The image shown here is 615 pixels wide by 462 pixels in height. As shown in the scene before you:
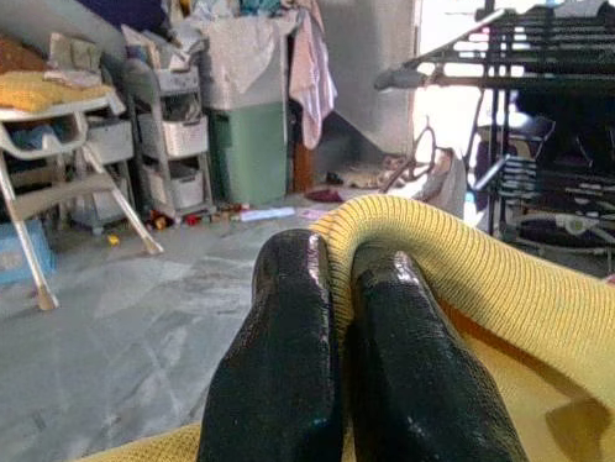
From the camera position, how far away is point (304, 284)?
7.2 centimetres

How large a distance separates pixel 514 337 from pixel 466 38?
92.6cm

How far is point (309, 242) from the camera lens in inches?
3.26

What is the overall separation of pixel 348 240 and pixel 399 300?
0.057 feet

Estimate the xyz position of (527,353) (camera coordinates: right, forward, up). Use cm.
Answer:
(4.5, 10.4, -2.5)

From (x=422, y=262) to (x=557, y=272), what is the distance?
27mm

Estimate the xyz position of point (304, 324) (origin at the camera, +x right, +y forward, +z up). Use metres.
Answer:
(0.000, 0.064, -0.012)

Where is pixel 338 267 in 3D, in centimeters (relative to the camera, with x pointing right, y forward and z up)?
(0.5, 8.4, -0.6)

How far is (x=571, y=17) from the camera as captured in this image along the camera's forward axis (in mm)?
987

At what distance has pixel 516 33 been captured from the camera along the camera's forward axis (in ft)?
3.278

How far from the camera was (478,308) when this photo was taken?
0.308ft

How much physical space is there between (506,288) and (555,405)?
3.8 cm

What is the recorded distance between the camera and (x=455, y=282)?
0.307ft

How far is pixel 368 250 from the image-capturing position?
90mm

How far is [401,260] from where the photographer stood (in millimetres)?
85

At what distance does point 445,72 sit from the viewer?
738 millimetres
